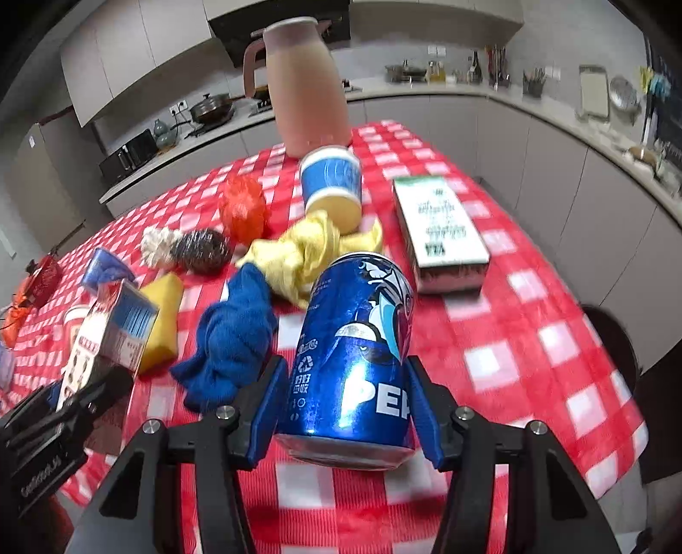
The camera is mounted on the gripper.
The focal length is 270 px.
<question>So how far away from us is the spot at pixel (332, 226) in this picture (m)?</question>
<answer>0.196 metres</answer>
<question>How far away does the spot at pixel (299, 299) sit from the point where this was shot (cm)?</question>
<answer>18.9 centimetres</answer>
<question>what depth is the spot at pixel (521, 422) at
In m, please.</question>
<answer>0.112 metres</answer>
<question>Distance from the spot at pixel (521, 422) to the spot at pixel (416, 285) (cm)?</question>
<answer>12.1 centimetres</answer>
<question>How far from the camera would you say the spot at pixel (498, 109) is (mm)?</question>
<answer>1218 millimetres</answer>
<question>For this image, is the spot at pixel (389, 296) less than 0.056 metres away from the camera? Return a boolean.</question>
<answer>False</answer>
